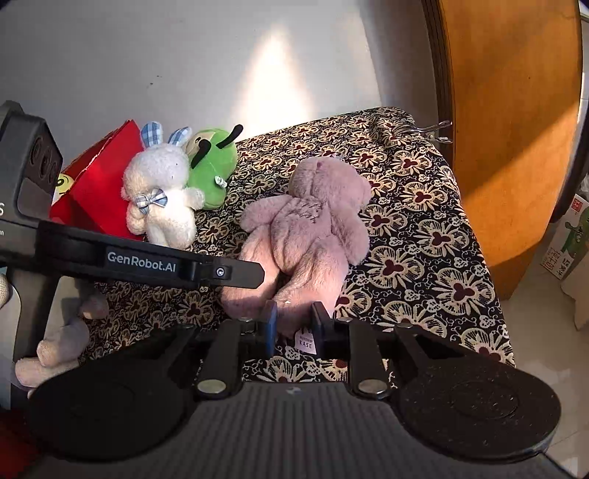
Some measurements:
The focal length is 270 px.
**Is point column 302, row 213 nearer to the camera than point column 163, row 163, or the other way round? Reply in plain English.**
Point column 302, row 213 is closer to the camera.

**Is point column 183, row 362 nearer to the camera than point column 373, row 188, or the other way round? Reply in plain English.**
Point column 183, row 362 is closer to the camera.

**Is point column 407, row 424 nearer to the camera than point column 147, row 210, or the other way round? Reply in plain English.**
Point column 407, row 424 is closer to the camera.

**What's the camera's distance to point column 212, row 243? Reply in plain English.**
That's 28.2 cm.

